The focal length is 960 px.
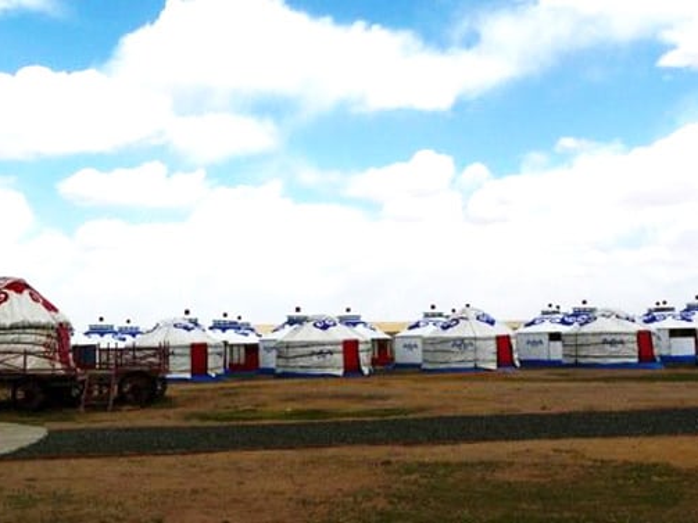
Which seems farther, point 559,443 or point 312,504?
point 559,443

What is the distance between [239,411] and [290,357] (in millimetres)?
21502

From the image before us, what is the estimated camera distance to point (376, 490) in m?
14.5

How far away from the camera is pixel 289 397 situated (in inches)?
1454

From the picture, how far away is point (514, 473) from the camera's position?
1602 cm

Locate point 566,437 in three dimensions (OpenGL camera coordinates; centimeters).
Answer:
(478, -387, -2126)

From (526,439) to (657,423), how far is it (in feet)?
15.2

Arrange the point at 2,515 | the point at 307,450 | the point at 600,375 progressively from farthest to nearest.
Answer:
the point at 600,375 > the point at 307,450 > the point at 2,515

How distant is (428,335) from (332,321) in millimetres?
7156

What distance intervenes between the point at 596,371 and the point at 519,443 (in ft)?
117

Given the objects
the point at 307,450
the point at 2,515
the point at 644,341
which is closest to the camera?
the point at 2,515

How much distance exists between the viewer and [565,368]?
5979 centimetres

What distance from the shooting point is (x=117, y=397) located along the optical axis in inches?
1434

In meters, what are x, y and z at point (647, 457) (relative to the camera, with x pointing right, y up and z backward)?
(5.48, -3.60, -17.87)

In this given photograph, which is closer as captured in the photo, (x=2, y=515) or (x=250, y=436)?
(x=2, y=515)

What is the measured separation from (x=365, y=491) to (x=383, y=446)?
19.9 ft

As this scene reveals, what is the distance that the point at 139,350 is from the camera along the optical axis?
39321mm

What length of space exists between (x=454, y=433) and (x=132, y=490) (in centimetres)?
979

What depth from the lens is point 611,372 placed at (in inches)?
2054

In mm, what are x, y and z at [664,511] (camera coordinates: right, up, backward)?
(4056, -3222, -12541)

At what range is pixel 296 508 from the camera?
13.1 metres

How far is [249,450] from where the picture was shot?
2020 centimetres

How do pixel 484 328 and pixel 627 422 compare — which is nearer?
pixel 627 422
